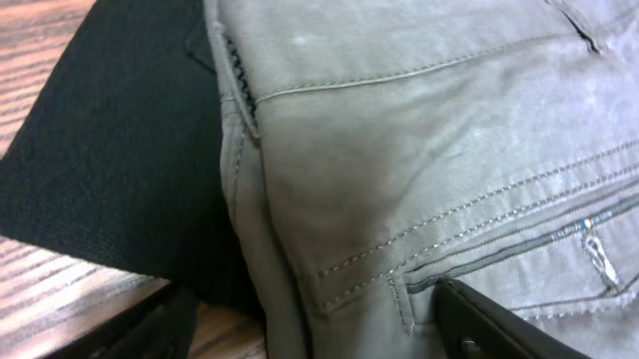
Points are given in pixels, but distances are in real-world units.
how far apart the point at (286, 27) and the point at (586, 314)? 0.155 m
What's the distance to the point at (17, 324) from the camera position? 0.089 m
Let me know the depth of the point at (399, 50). 0.127 m
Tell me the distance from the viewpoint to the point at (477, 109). 0.129 m
